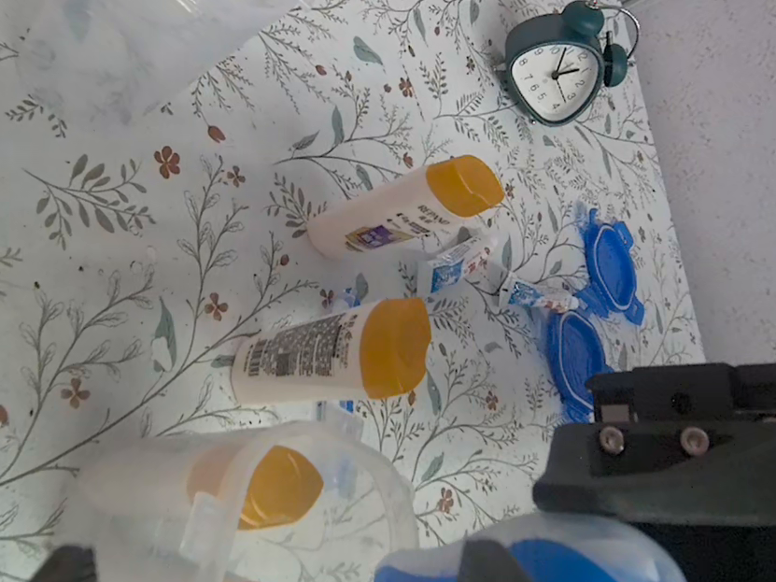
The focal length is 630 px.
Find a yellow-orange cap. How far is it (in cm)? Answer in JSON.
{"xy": [397, 327], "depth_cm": 25.6}
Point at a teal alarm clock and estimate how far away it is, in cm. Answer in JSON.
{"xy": [565, 63], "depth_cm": 56.9}
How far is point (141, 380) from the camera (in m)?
0.301
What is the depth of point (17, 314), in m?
0.274
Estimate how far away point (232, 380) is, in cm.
33.0
